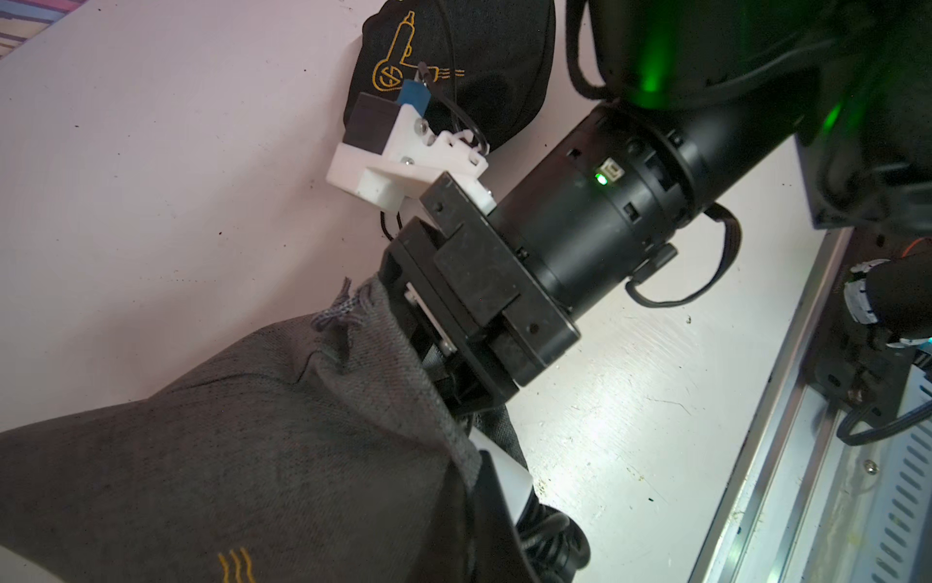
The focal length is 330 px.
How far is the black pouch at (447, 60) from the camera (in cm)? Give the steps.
Real size ≈ 15.2 cm
Edges: (361, 46), (548, 78)
Size in the image = √((548 − 361)² + (78 − 46)²) = 190 px
Depth = focal length × real size / size in the image = 330 × 15.2 / 190 = 26.4 cm
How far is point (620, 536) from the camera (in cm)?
23.2
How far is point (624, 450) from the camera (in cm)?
24.7
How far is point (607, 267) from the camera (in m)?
0.116
